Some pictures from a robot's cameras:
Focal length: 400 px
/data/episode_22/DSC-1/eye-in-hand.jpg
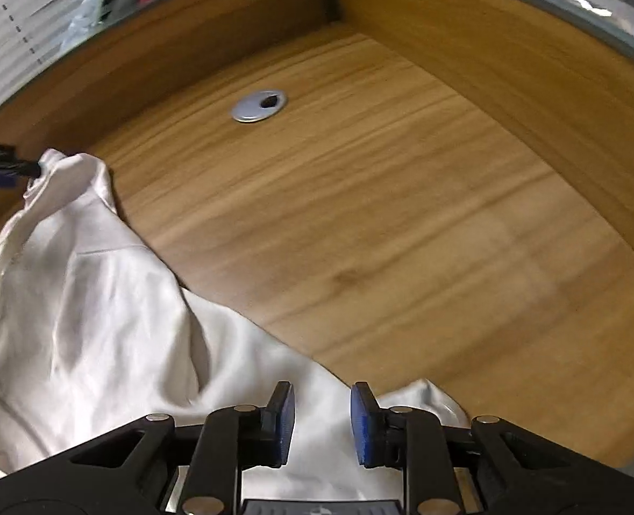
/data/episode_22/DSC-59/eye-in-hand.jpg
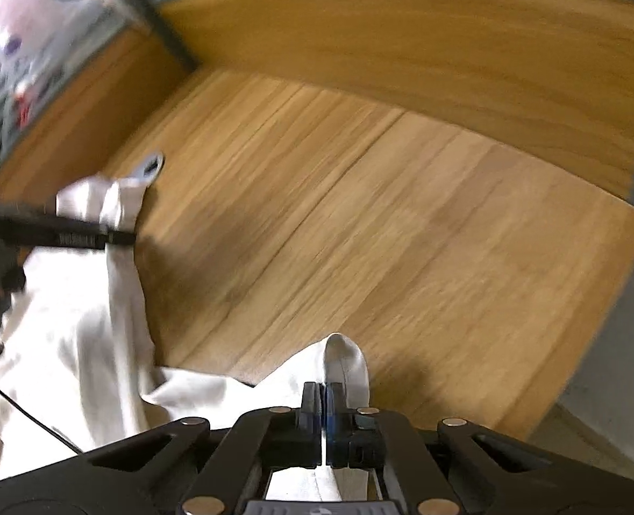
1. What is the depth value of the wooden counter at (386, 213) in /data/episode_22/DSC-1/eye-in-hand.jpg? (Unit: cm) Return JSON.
{"answer_cm": 28.6}
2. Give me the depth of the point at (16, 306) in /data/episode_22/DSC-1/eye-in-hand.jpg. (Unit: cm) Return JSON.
{"answer_cm": 33.6}
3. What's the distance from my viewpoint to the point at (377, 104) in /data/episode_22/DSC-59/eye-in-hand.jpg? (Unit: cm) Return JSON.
{"answer_cm": 28.9}
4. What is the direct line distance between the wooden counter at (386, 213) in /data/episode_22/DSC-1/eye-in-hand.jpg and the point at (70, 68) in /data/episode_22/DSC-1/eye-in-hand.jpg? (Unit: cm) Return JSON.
{"answer_cm": 45.9}
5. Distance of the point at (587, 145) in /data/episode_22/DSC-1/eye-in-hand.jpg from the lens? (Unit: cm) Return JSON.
{"answer_cm": 23.4}
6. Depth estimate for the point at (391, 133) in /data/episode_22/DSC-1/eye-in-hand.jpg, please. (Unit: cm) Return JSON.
{"answer_cm": 33.5}
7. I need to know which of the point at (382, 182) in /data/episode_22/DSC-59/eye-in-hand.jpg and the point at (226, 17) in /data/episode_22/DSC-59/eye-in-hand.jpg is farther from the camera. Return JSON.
{"answer": "point at (226, 17) in /data/episode_22/DSC-59/eye-in-hand.jpg"}
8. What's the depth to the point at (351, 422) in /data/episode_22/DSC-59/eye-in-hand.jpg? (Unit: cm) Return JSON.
{"answer_cm": 10.0}
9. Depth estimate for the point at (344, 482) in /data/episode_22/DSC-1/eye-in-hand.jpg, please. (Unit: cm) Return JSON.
{"answer_cm": 18.8}
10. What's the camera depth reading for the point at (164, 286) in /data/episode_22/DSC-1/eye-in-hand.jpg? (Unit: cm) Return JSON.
{"answer_cm": 29.1}
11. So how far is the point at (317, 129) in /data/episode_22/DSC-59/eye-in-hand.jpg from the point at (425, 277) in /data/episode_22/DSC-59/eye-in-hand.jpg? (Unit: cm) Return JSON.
{"answer_cm": 16.0}
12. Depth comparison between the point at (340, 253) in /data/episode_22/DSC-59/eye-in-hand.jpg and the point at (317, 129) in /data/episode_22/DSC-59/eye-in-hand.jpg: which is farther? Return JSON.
{"answer": "point at (317, 129) in /data/episode_22/DSC-59/eye-in-hand.jpg"}
